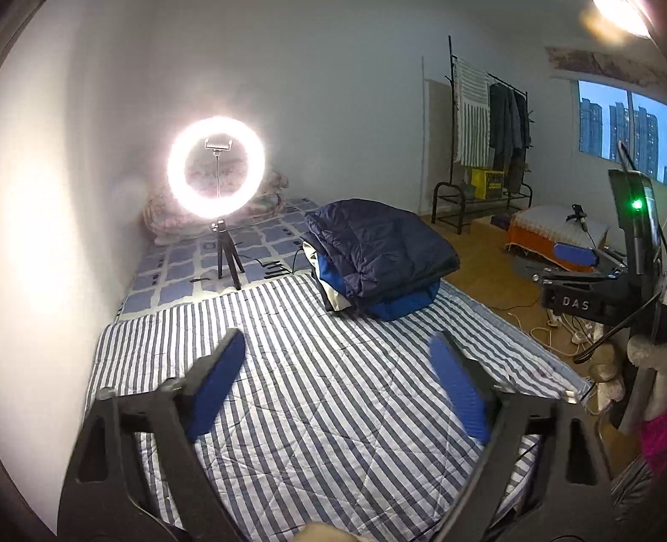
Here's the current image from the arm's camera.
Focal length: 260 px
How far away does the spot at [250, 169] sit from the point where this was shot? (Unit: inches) 23.5 in
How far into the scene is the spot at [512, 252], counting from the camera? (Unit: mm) 1467 mm
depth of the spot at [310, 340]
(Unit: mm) 517 mm
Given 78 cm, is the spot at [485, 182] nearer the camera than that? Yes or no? no
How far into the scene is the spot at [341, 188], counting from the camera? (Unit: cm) 182.0 cm
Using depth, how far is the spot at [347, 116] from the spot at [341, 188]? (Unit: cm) 53.7 cm
